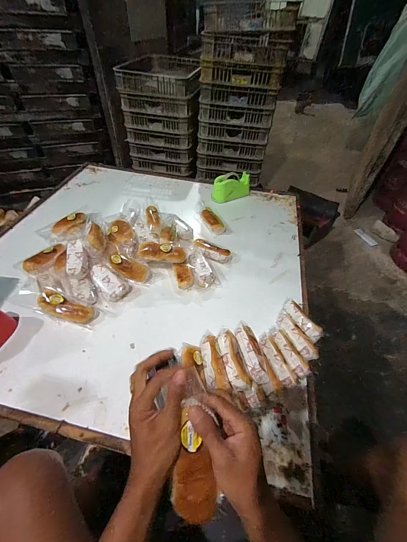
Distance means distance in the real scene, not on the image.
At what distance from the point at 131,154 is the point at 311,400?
1.563 meters

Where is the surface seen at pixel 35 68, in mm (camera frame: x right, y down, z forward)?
(-847, -1020, 1230)

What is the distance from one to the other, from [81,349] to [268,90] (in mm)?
1352

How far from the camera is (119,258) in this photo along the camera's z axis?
2.609 feet

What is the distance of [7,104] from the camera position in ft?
4.248

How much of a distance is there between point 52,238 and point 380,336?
4.660 feet

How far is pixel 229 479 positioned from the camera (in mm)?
282

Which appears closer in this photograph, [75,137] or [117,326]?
[117,326]

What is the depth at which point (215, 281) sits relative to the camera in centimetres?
83.4

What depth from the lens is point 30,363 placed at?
66.3 cm

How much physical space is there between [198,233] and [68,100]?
1.110 m

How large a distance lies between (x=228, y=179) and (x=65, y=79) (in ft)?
3.386

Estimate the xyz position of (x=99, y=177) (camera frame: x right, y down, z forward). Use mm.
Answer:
(-545, -493, 1286)

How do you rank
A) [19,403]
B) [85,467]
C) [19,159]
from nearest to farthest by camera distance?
[19,403]
[85,467]
[19,159]

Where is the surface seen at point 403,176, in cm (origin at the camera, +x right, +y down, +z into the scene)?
(114.9, -54.6, 140.4)

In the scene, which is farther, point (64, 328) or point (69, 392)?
point (64, 328)

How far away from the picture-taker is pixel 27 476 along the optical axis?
1.091 feet

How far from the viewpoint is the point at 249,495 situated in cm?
28.0

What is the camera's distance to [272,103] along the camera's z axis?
3.961 ft

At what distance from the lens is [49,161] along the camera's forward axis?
5.028 feet

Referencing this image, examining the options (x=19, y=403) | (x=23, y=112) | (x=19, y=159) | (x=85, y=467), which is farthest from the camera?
(x=19, y=159)

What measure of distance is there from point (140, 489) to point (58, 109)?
1.761 m
